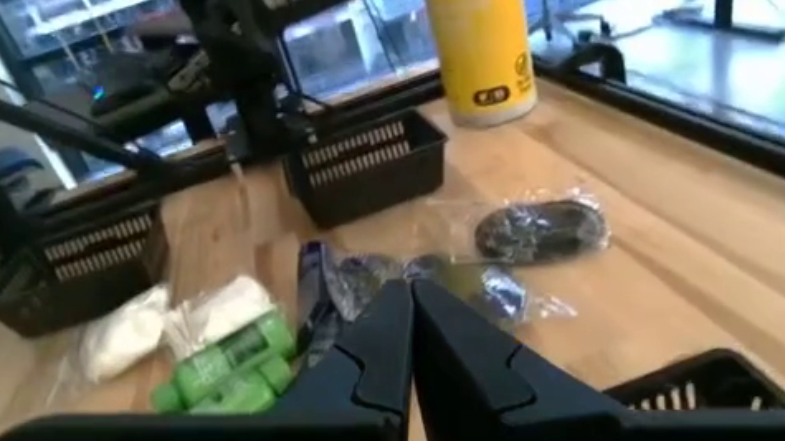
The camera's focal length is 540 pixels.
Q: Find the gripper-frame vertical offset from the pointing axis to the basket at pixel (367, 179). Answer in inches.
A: Down 4 inches.
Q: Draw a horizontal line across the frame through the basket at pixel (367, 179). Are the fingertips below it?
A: Yes.
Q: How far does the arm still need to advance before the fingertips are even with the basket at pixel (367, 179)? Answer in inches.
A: Approx. 15 inches.
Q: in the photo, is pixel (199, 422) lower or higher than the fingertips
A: Lower.
